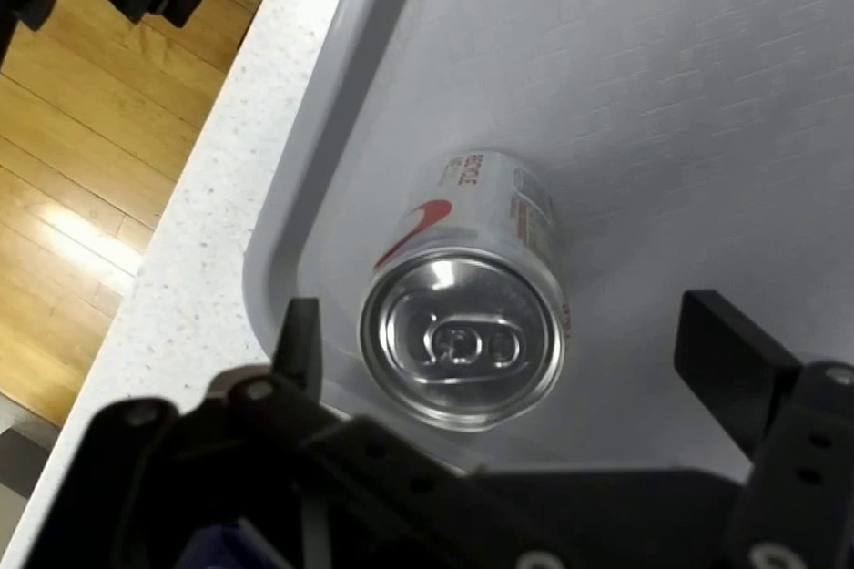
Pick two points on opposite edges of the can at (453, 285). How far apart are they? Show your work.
True size ≈ 5.2 cm
Endpoints: (374, 267), (569, 313)
Size in the image = √((569 − 374)² + (313 − 267)²) = 200 px
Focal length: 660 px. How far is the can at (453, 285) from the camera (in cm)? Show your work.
Depth = focal length × true size / size in the image = 660 × 5.2 / 200 = 17.2 cm
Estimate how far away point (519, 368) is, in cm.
17.4
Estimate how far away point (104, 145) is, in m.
1.28
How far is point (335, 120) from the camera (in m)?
0.26
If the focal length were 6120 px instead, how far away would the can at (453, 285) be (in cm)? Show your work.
Depth = focal length × true size / size in the image = 6120 × 5.2 / 200 = 159.1 cm
